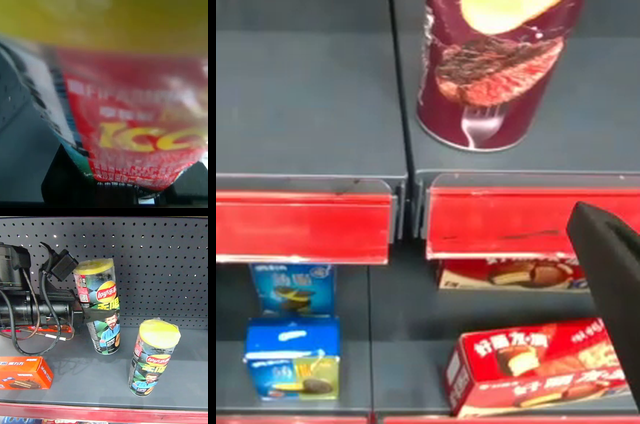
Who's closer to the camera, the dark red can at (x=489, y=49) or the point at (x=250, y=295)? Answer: the dark red can at (x=489, y=49)
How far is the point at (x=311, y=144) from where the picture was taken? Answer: 25.0 cm
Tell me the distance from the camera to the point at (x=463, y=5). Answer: 20.5 cm
